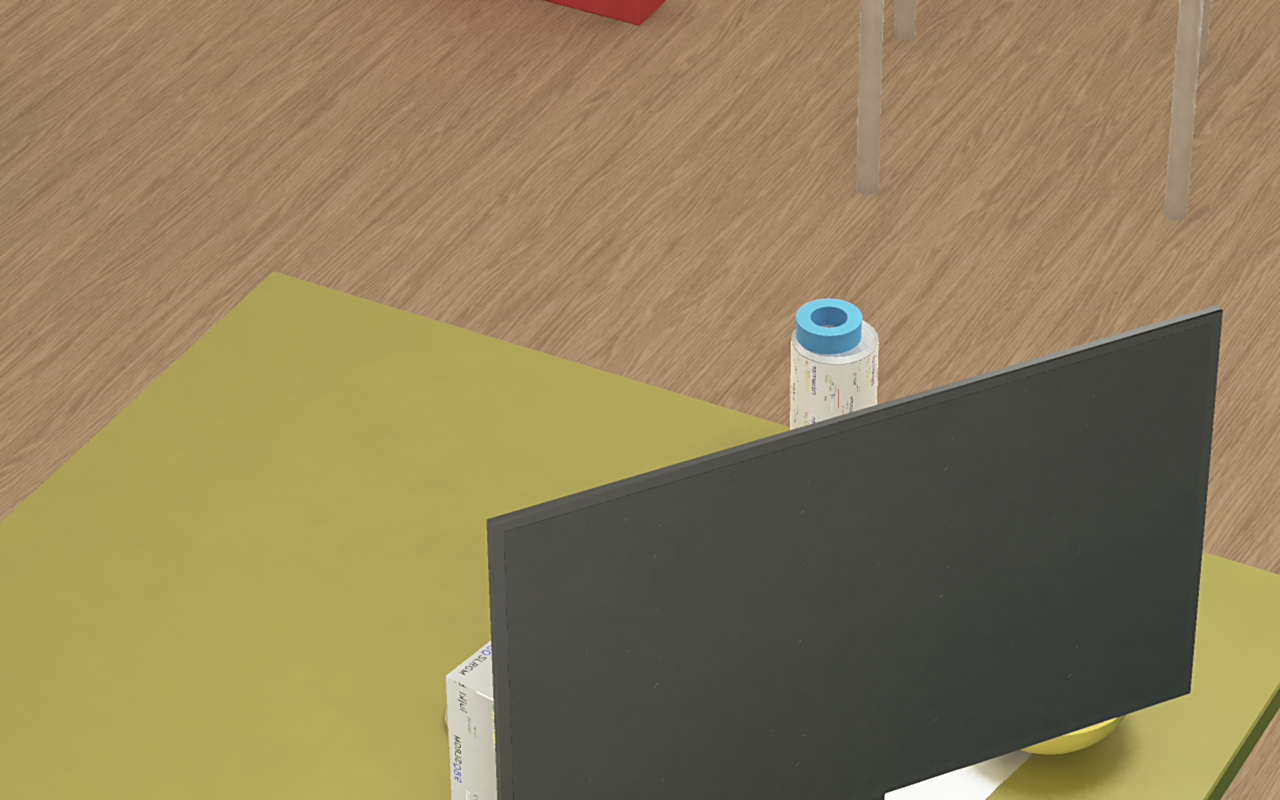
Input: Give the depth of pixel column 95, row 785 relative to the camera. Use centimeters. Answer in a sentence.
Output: It's 335 centimeters away.
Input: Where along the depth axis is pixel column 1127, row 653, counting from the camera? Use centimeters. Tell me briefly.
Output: Around 319 centimeters.
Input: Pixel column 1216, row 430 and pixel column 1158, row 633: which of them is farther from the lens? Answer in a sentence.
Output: Pixel column 1216, row 430 is further away.
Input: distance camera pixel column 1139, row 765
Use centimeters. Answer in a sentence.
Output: I'd estimate 336 centimeters.
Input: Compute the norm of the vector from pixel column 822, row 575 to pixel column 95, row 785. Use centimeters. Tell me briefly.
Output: Estimated: 68 centimeters.
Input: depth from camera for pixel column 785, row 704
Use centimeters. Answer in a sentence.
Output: The depth is 306 centimeters.
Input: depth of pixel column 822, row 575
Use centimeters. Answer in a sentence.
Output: That's 301 centimeters.
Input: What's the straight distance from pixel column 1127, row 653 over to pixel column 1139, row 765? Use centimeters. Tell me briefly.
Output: Roughly 19 centimeters in a straight line.
